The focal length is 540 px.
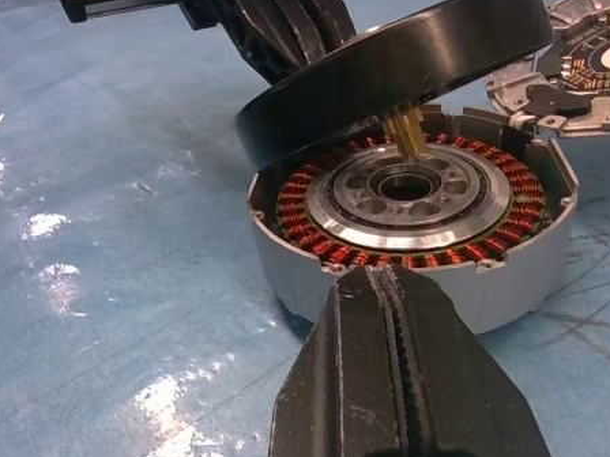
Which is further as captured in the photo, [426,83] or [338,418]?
[426,83]

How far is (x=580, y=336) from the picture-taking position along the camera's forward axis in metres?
0.148

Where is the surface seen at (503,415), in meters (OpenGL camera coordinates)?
(0.023, -0.022, -0.063)

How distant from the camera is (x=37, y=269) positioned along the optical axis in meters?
0.213

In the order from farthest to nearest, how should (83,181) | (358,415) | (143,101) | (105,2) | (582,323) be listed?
1. (143,101)
2. (83,181)
3. (105,2)
4. (582,323)
5. (358,415)

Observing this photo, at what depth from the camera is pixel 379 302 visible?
0.271 feet

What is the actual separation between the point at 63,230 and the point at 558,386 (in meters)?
0.198

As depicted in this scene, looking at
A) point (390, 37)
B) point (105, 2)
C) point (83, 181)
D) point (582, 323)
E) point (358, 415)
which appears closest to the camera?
point (358, 415)

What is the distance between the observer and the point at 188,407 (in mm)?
150

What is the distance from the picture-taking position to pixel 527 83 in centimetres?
19.2

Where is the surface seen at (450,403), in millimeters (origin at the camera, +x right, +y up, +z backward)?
(17, -21, -63)

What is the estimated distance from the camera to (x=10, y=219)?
0.248 metres

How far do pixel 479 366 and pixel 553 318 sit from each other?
9.9cm

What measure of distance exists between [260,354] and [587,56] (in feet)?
0.514

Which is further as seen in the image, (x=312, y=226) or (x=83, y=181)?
(x=83, y=181)

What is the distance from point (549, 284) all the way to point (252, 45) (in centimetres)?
11.5

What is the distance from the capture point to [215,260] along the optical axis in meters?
0.200

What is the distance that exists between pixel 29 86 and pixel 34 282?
25.7 centimetres

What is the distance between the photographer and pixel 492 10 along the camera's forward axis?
0.120m

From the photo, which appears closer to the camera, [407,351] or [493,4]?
[407,351]

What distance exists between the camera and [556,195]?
155 mm

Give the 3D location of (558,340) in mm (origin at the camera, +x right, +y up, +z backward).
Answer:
(71, -31, -148)

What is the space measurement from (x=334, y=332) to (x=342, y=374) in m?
0.010
